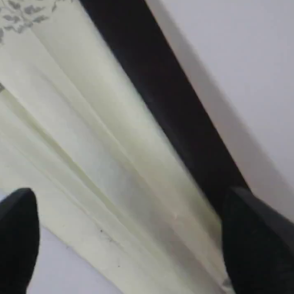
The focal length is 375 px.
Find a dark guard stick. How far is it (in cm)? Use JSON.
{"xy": [166, 104], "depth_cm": 17.2}
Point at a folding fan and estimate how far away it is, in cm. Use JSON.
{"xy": [91, 141], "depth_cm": 18.9}
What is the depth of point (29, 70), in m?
0.191
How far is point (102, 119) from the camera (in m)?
0.186
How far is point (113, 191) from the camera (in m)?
0.187
